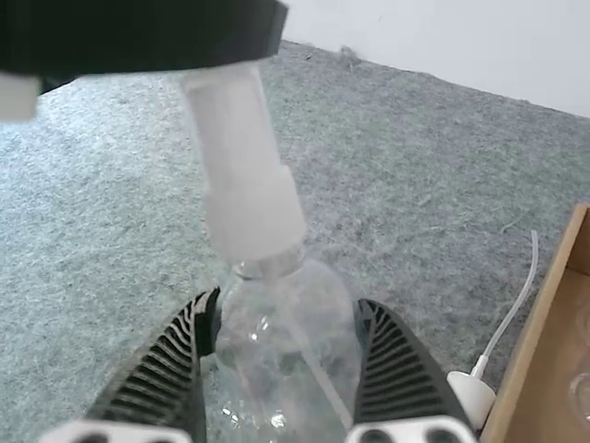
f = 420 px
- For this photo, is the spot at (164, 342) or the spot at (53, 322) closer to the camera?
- The spot at (164, 342)
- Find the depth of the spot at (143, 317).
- About 277 mm
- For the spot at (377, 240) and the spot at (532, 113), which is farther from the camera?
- The spot at (532, 113)
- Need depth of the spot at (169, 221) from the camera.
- About 342 mm
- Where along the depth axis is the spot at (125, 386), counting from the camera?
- About 84 mm
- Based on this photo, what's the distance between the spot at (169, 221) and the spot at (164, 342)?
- About 257 mm
